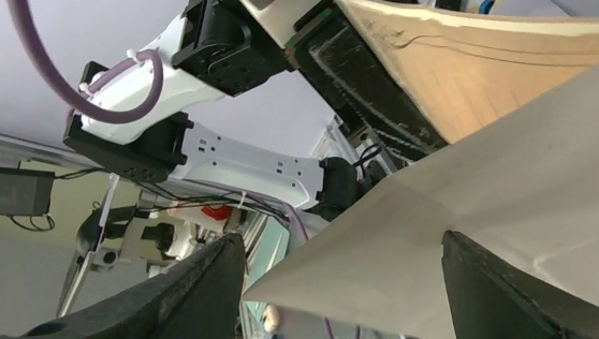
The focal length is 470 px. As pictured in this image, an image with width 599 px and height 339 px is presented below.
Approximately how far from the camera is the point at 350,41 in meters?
0.217

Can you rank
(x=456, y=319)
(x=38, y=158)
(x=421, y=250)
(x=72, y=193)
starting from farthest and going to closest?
(x=72, y=193)
(x=38, y=158)
(x=421, y=250)
(x=456, y=319)

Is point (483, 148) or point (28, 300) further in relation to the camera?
point (28, 300)

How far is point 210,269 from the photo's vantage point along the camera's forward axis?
0.364 feet

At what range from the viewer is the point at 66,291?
0.973 m

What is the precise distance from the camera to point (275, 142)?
990mm

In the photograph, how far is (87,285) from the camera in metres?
1.065

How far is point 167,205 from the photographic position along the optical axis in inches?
39.65

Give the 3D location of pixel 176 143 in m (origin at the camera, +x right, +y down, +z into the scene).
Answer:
(-0.143, -0.031, 0.564)

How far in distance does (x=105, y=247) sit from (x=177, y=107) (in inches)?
27.63

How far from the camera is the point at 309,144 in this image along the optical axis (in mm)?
1015

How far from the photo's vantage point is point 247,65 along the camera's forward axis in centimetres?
34.2

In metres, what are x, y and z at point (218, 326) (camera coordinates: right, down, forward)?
(-0.020, 0.039, 0.116)

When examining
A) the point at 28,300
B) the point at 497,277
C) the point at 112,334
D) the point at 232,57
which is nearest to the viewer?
the point at 112,334

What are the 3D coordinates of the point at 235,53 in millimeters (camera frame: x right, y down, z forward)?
(-43, -81, 329)

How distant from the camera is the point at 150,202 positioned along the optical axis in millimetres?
993

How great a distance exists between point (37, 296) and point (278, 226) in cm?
186.9

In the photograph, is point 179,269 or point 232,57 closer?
point 179,269

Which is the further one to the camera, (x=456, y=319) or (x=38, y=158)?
(x=38, y=158)

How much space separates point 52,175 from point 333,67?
0.698 metres

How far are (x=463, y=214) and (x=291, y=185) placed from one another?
485 millimetres

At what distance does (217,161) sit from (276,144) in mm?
417
